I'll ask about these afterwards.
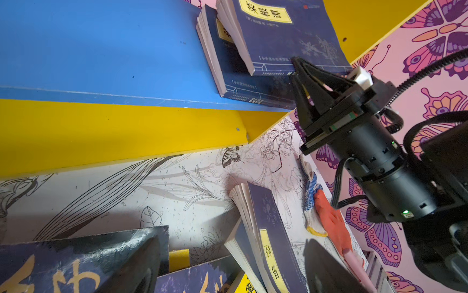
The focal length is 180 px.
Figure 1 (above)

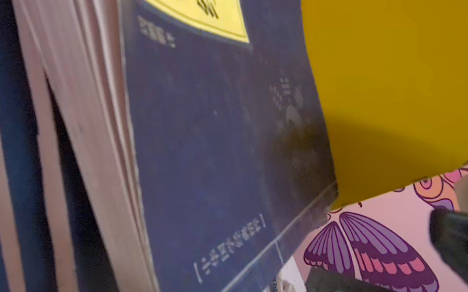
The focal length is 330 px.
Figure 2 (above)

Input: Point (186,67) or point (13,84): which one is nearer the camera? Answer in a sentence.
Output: The closer one is point (13,84).
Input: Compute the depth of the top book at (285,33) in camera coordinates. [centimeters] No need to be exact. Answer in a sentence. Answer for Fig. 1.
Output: It's about 25 centimetres away.
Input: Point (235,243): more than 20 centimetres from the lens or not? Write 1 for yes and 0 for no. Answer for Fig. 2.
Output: 0
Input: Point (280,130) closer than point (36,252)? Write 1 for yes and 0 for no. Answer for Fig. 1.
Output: 0
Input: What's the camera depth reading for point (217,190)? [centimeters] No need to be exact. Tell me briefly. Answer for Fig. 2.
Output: 10 centimetres.
